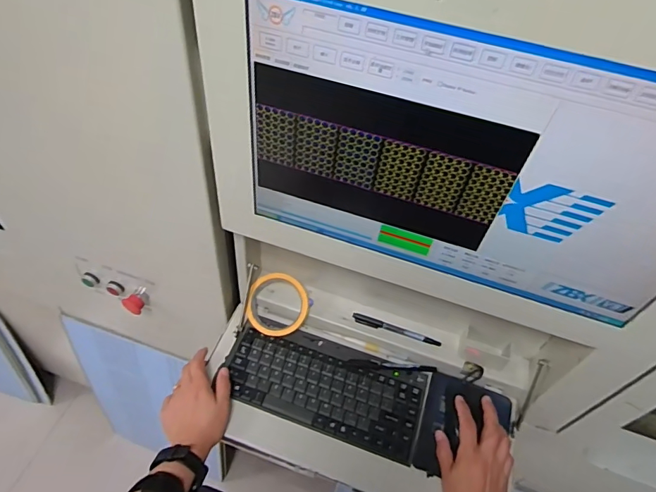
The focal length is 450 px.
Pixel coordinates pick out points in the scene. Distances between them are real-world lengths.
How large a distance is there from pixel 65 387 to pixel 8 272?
43.6 cm

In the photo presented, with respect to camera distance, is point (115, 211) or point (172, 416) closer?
point (172, 416)

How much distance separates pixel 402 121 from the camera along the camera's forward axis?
716 millimetres

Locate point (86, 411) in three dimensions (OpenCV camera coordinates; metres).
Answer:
(-0.766, 0.524, 1.420)

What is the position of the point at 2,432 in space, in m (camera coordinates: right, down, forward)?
(-1.020, 0.585, 1.398)

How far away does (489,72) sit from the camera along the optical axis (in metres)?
0.333

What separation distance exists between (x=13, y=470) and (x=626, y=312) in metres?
1.646

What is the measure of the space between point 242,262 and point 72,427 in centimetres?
114.9

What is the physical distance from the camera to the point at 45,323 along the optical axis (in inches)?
54.69

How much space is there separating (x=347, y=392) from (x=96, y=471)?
1107 millimetres

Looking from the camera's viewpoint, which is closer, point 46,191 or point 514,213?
point 514,213

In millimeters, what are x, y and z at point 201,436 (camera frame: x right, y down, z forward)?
(-161, 243, 575)

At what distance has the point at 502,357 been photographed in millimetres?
674

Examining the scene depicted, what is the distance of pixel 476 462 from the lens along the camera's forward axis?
0.572 m

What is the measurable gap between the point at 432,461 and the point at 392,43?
0.525 m

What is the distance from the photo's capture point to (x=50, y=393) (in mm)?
1443

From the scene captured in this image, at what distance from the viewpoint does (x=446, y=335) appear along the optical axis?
695 millimetres

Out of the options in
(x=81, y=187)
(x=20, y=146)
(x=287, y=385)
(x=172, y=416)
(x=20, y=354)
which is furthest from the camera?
(x=20, y=354)

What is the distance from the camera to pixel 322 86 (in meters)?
0.688

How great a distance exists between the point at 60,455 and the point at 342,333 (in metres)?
1.185

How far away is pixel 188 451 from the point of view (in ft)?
1.770

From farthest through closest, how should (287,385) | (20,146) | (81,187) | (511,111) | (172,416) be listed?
(81,187)
(20,146)
(287,385)
(172,416)
(511,111)
